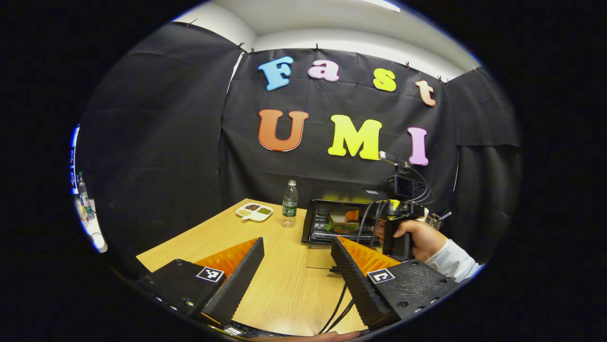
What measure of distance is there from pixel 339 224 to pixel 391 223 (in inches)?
11.15

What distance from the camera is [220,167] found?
890 mm

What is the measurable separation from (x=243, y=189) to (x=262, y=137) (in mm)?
393

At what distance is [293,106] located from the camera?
86.3cm

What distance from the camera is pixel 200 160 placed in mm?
741

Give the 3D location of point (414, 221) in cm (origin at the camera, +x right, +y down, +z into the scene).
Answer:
(21.6, 10.1, 21.8)

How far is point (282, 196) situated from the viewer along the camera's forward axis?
914mm

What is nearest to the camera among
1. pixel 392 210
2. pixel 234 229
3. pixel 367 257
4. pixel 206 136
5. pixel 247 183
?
pixel 367 257

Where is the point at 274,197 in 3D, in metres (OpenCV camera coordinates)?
(-0.168, 0.160, 0.920)

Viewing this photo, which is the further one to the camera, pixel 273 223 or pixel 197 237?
pixel 273 223

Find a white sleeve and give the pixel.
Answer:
(453, 263)

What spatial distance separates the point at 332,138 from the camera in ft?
2.848

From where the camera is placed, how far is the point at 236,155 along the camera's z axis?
0.894m

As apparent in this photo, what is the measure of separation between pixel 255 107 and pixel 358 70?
803 mm

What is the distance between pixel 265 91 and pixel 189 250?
3.420 feet

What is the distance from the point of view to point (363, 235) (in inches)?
18.24

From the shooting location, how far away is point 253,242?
125mm

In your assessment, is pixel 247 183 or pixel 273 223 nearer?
pixel 273 223
